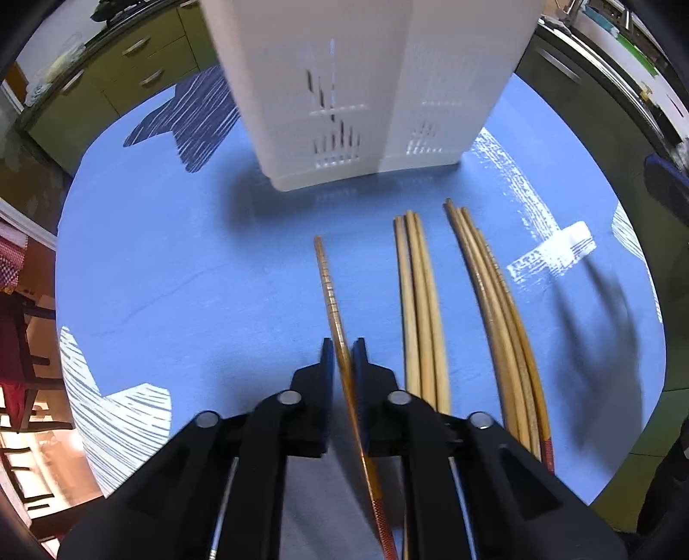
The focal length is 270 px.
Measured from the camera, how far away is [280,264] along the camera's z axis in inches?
5.60

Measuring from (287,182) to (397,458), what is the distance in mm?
164

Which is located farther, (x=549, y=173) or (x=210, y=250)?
(x=549, y=173)

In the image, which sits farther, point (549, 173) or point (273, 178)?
point (549, 173)

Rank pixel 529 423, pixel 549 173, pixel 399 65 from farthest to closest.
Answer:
1. pixel 549 173
2. pixel 529 423
3. pixel 399 65

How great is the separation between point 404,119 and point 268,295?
11.6cm

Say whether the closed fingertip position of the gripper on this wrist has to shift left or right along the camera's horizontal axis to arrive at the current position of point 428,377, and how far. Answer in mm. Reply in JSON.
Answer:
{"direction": "right", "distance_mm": 44}

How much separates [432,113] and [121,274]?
0.222 meters

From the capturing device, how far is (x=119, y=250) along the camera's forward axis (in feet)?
0.482

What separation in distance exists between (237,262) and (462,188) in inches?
5.97

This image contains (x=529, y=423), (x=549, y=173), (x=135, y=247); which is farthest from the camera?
(x=549, y=173)

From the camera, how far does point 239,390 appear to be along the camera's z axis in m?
0.123

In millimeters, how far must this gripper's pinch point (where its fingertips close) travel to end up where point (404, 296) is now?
43

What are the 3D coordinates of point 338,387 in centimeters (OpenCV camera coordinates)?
(-0.2, 5.3, 12.5)

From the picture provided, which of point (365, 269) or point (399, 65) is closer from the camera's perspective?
point (399, 65)

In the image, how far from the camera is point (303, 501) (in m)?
0.105

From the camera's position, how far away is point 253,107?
0.285 feet

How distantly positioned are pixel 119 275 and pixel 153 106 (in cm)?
21.5

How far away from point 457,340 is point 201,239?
0.161m

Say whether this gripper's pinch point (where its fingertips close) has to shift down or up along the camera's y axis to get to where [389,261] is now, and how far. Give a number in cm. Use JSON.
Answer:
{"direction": "up", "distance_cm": 4.6}

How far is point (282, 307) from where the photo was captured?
0.136m

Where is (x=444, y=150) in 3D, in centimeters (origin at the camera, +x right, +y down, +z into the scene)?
(6.5, -8.3, 14.5)

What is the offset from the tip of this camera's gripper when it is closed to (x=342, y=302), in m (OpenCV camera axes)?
(0.001, -0.024, 0.006)

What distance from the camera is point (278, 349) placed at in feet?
0.425

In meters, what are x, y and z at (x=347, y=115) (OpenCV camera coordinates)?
(0.003, -0.076, 0.104)

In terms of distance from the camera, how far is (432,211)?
153 millimetres

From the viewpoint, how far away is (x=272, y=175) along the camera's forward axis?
5.36 inches
